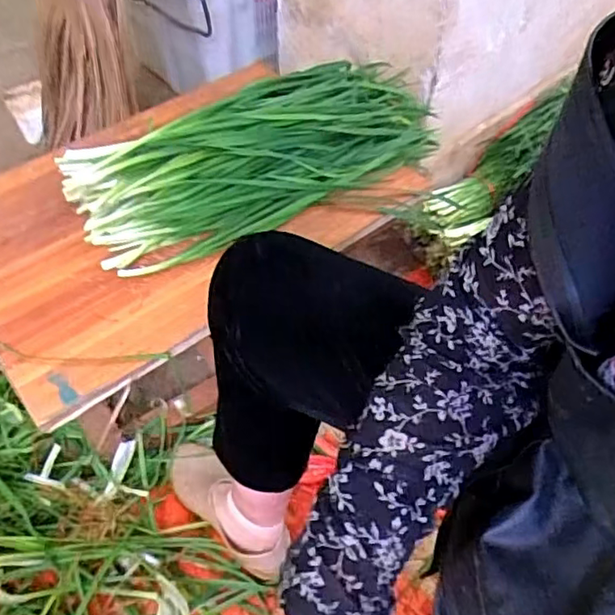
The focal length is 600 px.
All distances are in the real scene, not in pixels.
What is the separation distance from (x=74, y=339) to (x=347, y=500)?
0.40 meters

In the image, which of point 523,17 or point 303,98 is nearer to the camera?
point 303,98

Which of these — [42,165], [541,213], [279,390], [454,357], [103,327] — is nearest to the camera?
[541,213]

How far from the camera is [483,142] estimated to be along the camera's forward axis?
3.439 feet

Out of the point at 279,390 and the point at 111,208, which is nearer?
the point at 279,390

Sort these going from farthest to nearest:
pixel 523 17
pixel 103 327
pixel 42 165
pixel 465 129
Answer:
pixel 465 129, pixel 523 17, pixel 42 165, pixel 103 327

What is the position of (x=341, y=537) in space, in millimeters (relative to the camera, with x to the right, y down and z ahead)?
(18, 120, 311)

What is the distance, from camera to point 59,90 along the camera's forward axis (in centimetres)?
107.5

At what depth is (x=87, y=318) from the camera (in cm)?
63.6

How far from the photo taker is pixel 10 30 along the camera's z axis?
53.37 inches

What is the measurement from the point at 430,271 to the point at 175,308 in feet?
1.65

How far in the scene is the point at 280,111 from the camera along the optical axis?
72.4 cm

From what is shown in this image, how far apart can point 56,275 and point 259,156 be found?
10.49 inches

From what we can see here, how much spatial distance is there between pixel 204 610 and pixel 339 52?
86.1cm

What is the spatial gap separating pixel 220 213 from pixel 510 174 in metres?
0.56

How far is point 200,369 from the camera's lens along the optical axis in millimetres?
918

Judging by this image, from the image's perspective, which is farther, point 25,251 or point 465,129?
point 465,129

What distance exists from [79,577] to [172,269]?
1.256ft

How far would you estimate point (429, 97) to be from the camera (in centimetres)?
90.8

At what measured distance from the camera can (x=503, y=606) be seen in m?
0.33

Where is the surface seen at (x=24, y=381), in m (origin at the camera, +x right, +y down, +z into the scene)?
(-0.280, 0.073, 0.591)

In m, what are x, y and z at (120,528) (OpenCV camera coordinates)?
(-0.233, 0.275, 0.745)

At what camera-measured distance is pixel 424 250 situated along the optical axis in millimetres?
1008
